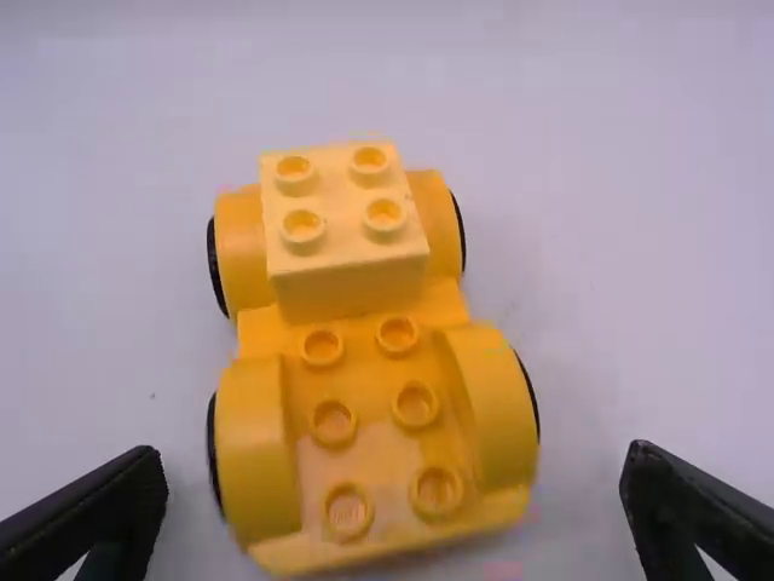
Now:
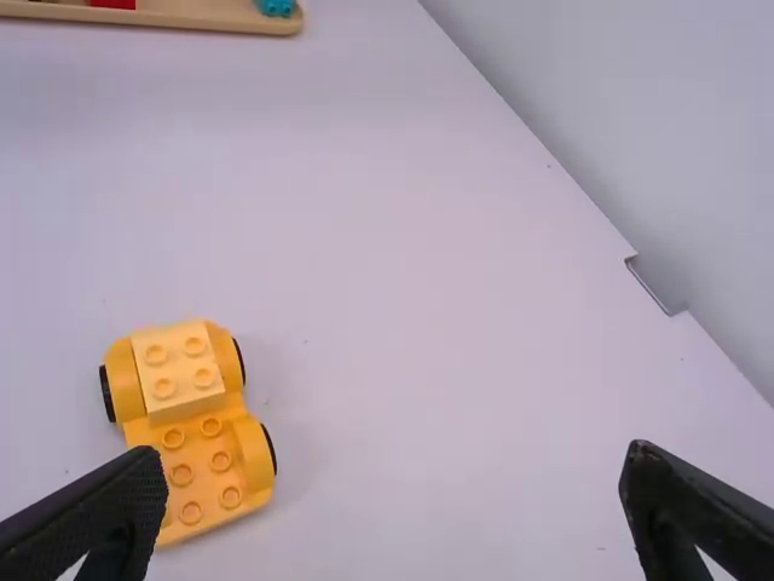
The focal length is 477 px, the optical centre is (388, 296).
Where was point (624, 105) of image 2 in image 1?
out of view
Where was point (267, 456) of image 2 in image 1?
[526, 412]
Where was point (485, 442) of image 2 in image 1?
out of view
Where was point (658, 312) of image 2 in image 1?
out of view
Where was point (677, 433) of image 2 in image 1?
out of view
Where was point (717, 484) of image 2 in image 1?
on the gripper
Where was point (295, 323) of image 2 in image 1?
[546, 200]
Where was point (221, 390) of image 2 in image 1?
[422, 249]
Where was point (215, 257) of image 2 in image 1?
[412, 108]
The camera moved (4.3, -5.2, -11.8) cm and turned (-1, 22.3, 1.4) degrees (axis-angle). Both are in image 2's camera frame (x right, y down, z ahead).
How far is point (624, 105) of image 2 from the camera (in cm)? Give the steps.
Same point in image 1: out of view, so can't triangulate
Depth ≈ 45.7 cm
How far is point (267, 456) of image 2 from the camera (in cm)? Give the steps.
Same point in image 1: (526, 412)
Lens distortion: small
With the camera's turn undone = (526, 412) rotated by (1, -22.3, -1.4) degrees = (339, 398)
Disparity in x = 339 - 267 = 72 px
Pixels from centre = 339 - 388 = -49 px
Depth = (focal length * move right - pixels from centre * move ahead) / disparity = (477 * 4.3 - (-49) * (-11.8)) / 72 = (2051.1 - 578.2) / 72 = 1472.9 / 72 = 20.5 cm
